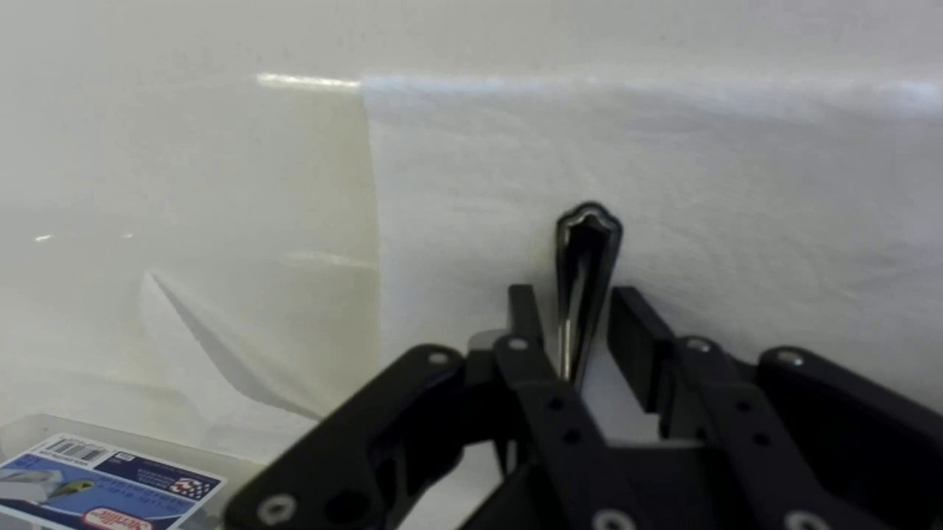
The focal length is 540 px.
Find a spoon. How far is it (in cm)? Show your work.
Pixel: (586, 273)
Edge pixels: (558, 359), (596, 203)
Span in pixels = sqrt((596 - 558)^2 + (359 - 203)^2) = 161 px
Actual span: about 5.0 cm
Depth = focal length * actual span / span in pixels = 540 * 5.0 / 161 = 16.8 cm
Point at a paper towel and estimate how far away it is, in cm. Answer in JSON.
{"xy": [457, 192], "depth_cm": 16.5}
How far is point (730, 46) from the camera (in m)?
0.14
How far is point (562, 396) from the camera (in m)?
0.10
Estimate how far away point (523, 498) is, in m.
0.08
